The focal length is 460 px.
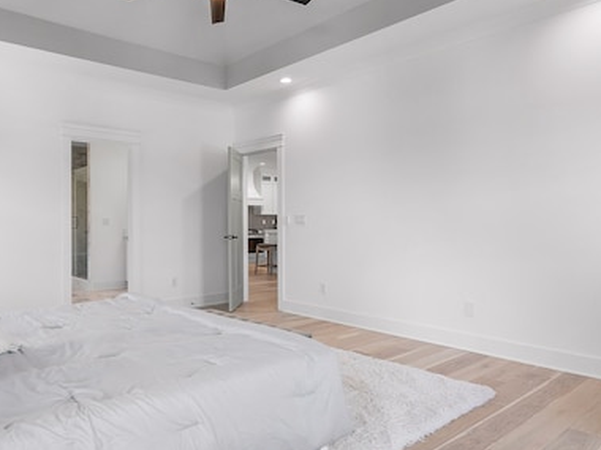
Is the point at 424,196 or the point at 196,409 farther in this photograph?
the point at 424,196

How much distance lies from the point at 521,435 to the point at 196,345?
1.78 metres

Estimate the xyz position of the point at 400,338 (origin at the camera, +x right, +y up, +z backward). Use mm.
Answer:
(914, -1072, -4509)

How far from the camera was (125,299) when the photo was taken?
2936 millimetres

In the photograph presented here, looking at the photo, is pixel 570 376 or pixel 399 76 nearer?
pixel 570 376

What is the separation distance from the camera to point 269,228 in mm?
10383

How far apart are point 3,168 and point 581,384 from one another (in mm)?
5165

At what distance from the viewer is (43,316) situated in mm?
2472

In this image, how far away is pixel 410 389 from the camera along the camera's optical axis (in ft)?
10.1

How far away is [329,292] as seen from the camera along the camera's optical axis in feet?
17.2

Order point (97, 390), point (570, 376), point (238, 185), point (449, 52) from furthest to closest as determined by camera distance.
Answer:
point (238, 185), point (449, 52), point (570, 376), point (97, 390)

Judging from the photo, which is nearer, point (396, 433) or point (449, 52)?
point (396, 433)

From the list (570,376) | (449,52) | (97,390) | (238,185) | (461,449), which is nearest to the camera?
(97,390)

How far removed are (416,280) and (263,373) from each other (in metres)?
2.99

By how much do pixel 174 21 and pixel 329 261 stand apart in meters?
3.05

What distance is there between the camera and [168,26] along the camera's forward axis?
4.70 m

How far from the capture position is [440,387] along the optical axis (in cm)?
316

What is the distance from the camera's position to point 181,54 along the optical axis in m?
5.12

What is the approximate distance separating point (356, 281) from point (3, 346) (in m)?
3.68

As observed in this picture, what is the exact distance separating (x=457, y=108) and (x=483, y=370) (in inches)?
86.9

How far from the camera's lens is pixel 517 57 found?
395 cm

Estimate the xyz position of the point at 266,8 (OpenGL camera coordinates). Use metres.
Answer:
(-0.36, 2.14, -4.56)

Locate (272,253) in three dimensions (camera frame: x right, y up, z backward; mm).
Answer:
(-598, -577, -9322)
